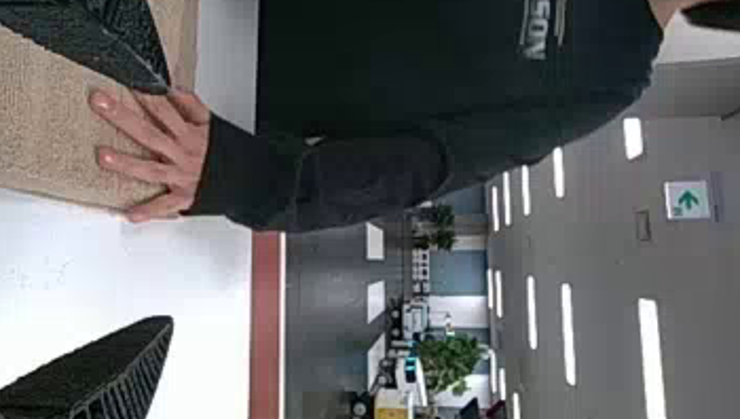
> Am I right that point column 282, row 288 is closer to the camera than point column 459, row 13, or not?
no
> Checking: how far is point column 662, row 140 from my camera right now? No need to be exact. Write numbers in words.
three hundred forty-five centimetres
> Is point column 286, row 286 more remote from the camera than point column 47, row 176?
yes
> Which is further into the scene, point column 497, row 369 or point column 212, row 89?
point column 497, row 369
